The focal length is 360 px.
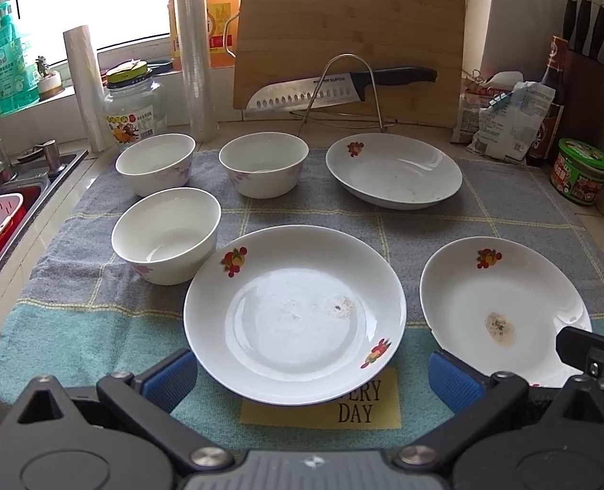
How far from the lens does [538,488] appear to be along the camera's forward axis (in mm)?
39

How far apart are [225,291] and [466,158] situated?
446 millimetres

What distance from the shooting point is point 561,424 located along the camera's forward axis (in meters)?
0.06

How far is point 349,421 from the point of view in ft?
0.78

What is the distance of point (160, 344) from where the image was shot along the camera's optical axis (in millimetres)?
286

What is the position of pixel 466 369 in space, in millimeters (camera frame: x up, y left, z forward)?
(-43, -57, 108)

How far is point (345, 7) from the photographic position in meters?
0.46

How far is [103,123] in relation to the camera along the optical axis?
55.7 centimetres

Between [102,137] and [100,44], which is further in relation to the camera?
[100,44]

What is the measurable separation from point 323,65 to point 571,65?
43.5cm

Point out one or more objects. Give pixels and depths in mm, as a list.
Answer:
- knife (342, 87): 499 mm
- sink (34, 196): 499 mm
- wooden cutting board (351, 39): 477 mm

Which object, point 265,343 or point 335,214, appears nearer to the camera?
point 265,343

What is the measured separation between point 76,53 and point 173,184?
0.34m

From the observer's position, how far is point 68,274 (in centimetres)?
34.7

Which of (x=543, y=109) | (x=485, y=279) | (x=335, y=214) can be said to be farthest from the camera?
(x=543, y=109)

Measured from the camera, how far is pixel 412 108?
1.657 ft

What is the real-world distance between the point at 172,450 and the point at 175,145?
48.2cm

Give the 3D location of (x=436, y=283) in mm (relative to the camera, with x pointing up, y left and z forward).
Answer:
(-35, -124, 312)
